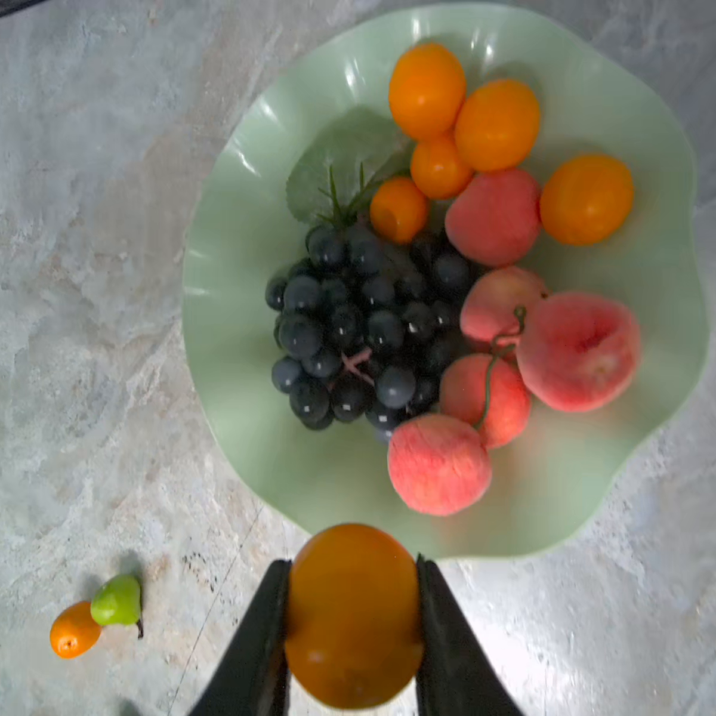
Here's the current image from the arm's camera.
Along the camera's viewing axis, the stray orange at x=500, y=115 is 15.8 centimeters out.
Along the camera's viewing axis, the pale mint-green wavy-rimmed bowl is 19.9 centimeters out.
Side to side, the width of the stray orange at x=500, y=115 is about 3.2 centimeters.
